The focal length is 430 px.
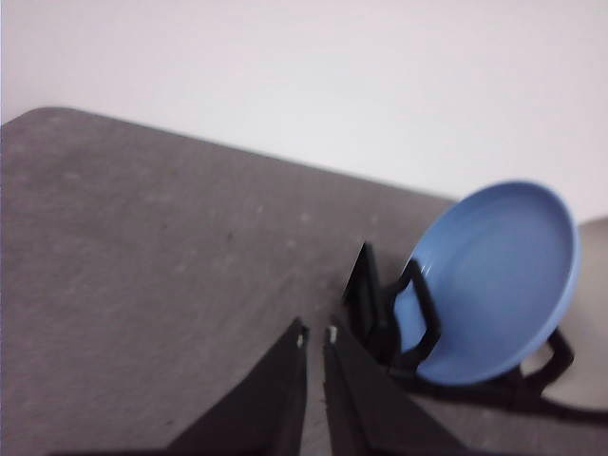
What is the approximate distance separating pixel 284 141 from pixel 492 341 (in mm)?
514

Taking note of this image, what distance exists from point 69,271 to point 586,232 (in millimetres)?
532

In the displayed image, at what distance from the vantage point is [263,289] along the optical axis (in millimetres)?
462

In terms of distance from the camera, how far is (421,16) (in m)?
0.658

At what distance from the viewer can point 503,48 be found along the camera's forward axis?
0.681 m

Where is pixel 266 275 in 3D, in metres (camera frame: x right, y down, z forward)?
(-0.056, 0.054, 0.485)

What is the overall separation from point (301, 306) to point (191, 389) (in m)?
0.148

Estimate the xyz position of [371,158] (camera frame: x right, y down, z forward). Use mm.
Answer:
(100, -125, 779)

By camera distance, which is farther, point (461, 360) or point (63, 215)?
point (63, 215)

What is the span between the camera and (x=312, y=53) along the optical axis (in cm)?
68.6

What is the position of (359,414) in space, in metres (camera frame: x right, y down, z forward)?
(0.008, 0.034, 0.078)

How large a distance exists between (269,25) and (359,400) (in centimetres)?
68.1

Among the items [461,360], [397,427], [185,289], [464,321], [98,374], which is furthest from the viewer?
[185,289]

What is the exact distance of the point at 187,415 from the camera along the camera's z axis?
322mm

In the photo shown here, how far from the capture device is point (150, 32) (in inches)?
26.47

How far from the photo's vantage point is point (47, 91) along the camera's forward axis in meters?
0.719

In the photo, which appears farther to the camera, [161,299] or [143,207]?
[143,207]

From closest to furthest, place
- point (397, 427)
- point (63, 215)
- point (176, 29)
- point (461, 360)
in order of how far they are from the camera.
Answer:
point (397, 427) → point (461, 360) → point (63, 215) → point (176, 29)

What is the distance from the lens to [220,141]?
0.764 m

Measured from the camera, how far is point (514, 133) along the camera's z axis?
75.4cm

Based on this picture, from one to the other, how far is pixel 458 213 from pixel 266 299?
8.85 inches

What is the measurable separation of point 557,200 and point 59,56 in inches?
29.04
